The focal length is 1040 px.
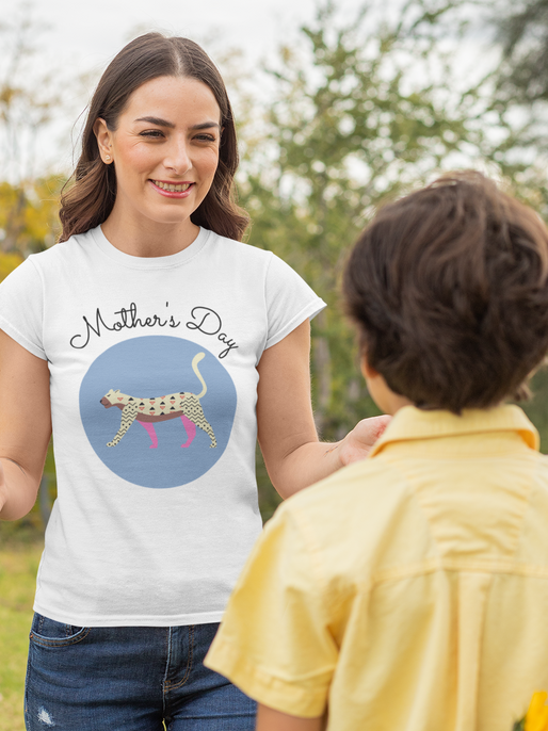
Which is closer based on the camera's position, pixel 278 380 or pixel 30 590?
pixel 278 380

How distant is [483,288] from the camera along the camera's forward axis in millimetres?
981

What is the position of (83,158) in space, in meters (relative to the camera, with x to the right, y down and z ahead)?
(-0.35, -0.38, 1.93)

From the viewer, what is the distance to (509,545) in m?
0.98

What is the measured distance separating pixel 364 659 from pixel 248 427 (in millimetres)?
776

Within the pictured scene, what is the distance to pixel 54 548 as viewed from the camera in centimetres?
167

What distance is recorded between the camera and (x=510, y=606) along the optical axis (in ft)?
3.20

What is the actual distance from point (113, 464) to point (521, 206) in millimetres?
833

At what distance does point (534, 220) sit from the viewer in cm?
105

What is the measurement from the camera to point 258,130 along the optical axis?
16.6m

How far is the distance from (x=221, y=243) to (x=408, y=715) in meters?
1.03

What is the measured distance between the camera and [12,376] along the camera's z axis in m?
1.74

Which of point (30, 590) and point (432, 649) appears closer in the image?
point (432, 649)

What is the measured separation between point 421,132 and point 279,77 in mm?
1452

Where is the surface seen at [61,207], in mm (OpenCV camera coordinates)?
(-390, -290, 1918)

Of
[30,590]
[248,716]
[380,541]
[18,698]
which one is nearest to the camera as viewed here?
[380,541]

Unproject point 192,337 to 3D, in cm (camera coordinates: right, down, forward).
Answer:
(-13, -5, 171)

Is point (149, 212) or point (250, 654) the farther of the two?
point (149, 212)

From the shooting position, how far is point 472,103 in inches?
390

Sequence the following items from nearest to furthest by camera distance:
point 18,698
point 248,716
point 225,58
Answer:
point 248,716, point 18,698, point 225,58

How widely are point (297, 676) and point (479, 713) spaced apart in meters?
0.18

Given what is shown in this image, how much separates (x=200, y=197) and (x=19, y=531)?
1368cm

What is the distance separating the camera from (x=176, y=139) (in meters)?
1.73
